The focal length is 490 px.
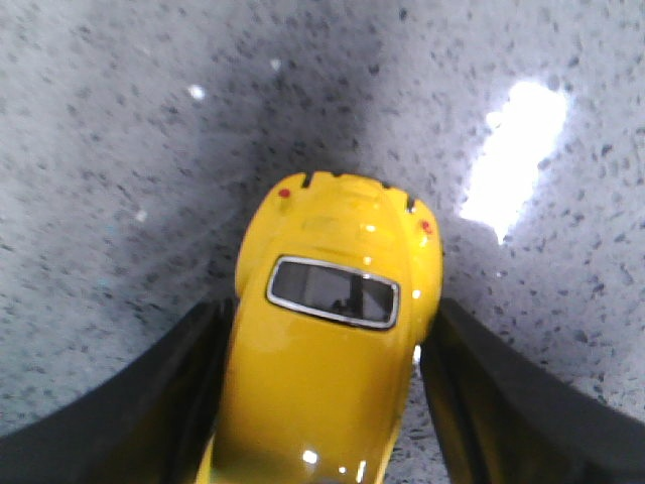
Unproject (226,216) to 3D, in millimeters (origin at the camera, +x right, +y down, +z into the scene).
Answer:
(-26, -1, 134)

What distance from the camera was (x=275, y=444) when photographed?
9.4 cm

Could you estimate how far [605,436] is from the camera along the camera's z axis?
65mm

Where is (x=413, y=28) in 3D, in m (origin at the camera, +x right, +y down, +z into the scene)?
(0.022, -0.046, 0.119)

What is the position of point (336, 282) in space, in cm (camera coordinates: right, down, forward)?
(0.3, 1.3, 10.0)

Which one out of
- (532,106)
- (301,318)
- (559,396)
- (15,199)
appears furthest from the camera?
(15,199)

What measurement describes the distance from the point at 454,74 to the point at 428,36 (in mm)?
11

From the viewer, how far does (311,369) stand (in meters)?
0.096

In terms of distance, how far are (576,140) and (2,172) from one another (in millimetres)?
153

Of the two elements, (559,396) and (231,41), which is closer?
(559,396)

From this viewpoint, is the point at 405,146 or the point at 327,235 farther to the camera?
the point at 405,146

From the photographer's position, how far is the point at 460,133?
0.399ft

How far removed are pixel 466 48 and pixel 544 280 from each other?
6.0cm

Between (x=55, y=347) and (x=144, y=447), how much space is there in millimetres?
92

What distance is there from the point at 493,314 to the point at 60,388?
12.8cm

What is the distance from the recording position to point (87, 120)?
0.442 ft

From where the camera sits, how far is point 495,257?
0.412ft

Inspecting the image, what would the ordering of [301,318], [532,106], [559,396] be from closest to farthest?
1. [559,396]
2. [301,318]
3. [532,106]

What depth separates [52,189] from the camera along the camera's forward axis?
139 millimetres

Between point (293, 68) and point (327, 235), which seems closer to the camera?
point (327, 235)

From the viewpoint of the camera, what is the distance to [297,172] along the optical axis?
12.9 cm

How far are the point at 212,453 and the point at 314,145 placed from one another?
7.4cm

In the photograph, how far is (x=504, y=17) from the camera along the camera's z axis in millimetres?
116
